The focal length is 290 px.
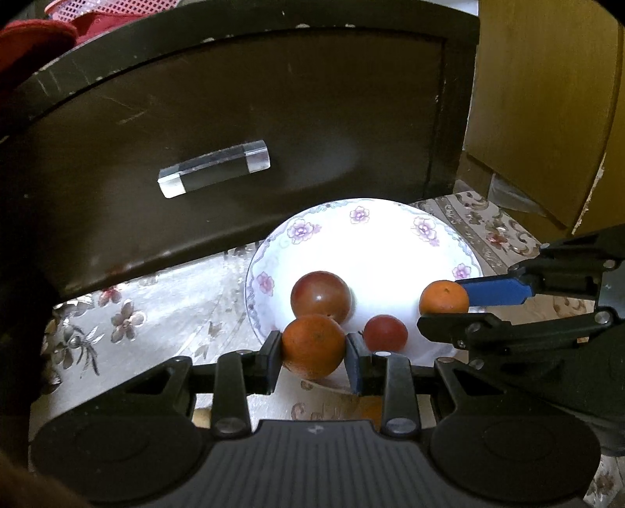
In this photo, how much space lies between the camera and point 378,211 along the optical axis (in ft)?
0.86

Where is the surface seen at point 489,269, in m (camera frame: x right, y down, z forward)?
(0.165, -0.002, 0.239)

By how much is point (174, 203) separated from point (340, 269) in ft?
0.51

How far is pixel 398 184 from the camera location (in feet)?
0.98

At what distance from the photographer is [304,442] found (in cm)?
5.2

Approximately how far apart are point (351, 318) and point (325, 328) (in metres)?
0.08

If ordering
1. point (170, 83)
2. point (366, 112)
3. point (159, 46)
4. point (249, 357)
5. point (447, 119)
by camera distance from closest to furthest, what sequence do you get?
point (249, 357) < point (159, 46) < point (170, 83) < point (366, 112) < point (447, 119)

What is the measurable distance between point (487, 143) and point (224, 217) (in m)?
0.79

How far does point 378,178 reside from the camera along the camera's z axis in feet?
0.93

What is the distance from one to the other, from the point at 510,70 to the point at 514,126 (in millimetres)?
157

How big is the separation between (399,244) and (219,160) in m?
0.17

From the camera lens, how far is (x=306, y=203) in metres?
0.28

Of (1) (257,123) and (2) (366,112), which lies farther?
(2) (366,112)

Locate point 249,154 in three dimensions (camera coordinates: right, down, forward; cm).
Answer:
(-4.9, -8.8, 20.4)

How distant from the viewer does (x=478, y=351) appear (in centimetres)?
10.8

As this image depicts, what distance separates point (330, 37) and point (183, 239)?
0.22 m

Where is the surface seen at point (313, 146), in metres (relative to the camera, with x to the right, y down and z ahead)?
(-0.001, -0.108, 0.236)

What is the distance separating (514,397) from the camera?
2.40 inches

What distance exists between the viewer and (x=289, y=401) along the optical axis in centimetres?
18.1

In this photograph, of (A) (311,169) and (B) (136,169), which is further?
(A) (311,169)

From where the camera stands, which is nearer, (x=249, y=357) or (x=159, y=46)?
(x=249, y=357)

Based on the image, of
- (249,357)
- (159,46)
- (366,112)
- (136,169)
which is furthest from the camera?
(366,112)

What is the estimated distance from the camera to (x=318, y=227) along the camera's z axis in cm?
26.2
